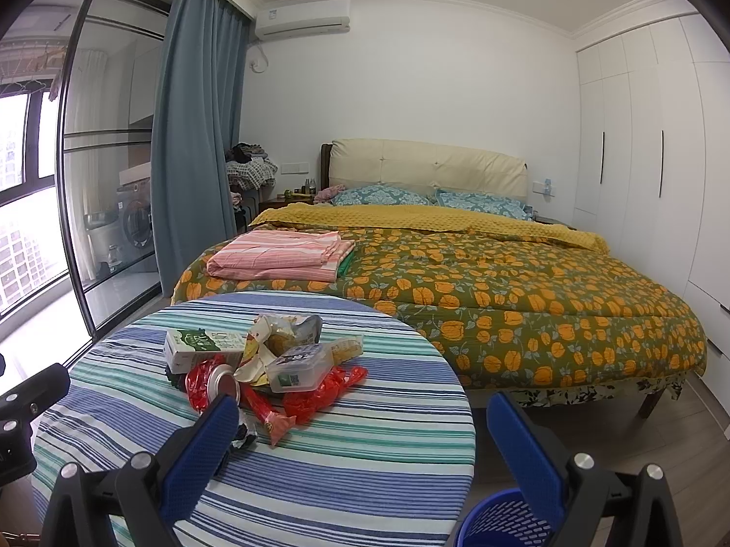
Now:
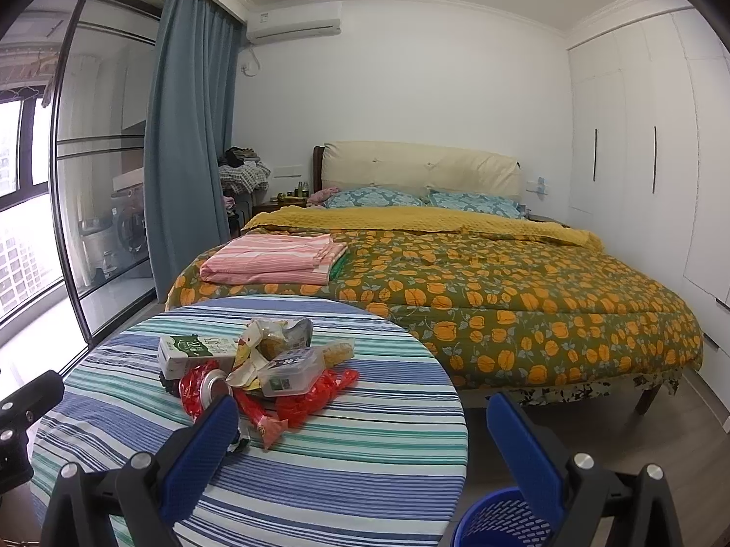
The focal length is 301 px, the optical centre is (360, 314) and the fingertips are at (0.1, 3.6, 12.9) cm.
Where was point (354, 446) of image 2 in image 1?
[362, 444]
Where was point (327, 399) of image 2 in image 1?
[335, 396]
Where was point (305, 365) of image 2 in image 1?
[313, 361]
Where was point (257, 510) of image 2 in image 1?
[264, 507]
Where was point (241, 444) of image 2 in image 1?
[247, 440]
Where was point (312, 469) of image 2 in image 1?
[320, 466]
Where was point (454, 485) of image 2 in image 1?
[461, 484]
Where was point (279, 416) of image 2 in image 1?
[287, 412]
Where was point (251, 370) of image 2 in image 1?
[259, 366]
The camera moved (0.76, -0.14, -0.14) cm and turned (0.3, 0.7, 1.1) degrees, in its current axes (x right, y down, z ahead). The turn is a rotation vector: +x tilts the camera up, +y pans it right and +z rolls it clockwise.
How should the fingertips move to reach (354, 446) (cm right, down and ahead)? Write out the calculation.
Match in image 1: (362, 444)
Lens distortion: small
Corrected for the turn = (362, 444) rotated by (-0.3, -0.7, -1.1) degrees = (361, 446)
Disparity in x = 361 - 354 = 7 px, too small to triangulate
Depth ≈ 31.0 cm
Right of the camera ≈ -0.7 cm
Down from the camera ≈ 14.6 cm
From the fingertips = (right, down, depth) - fingertips = (-0.7, 14.6, 31.0) - (0.1, 3.6, 12.9) = (-0.8, 11.0, 18.1) cm
Is that point where the fingertips would close? no
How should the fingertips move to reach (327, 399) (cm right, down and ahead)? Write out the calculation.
Match in image 1: (335, 396)
Lens distortion: small
Corrected for the turn = (335, 396) rotated by (-0.3, -0.7, -1.1) degrees = (333, 398)
Disparity in x = 333 - 327 = 6 px, too small to triangulate
Depth ≈ 35.7 cm
Right of the camera ≈ -4.1 cm
Down from the camera ≈ 10.4 cm
From the fingertips = (right, down, depth) - fingertips = (-4.1, 10.4, 35.7) - (0.1, 3.6, 12.9) = (-4.2, 6.8, 22.8) cm
Is that point where the fingertips would close? no
